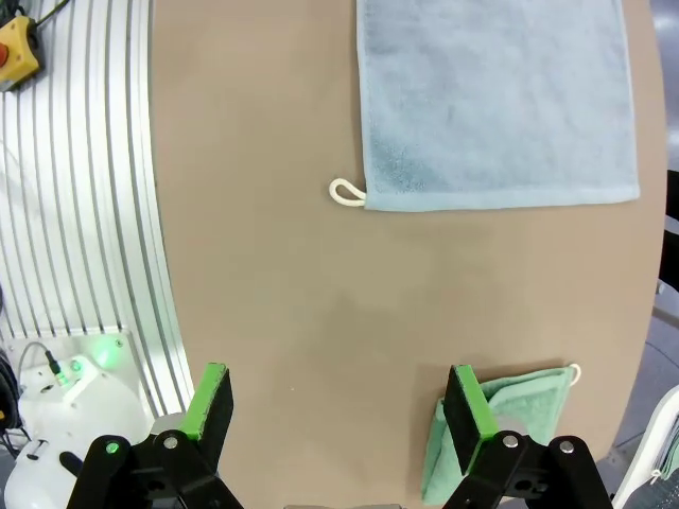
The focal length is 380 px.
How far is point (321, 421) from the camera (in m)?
0.366
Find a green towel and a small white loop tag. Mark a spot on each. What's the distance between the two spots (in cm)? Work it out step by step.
Green towel: at (532, 398), depth ≈ 38.2 cm
Small white loop tag: at (341, 182), depth ≈ 30.9 cm
Gap across the image ≈ 30.9 cm
Depth gap = 38.2 − 30.9 = 7.3 cm
Total distance = √(gap across the image² + depth gap²) = √(30.9² + 7.3²) = 31.8 cm
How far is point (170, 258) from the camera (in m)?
0.305
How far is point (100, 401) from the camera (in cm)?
40.1
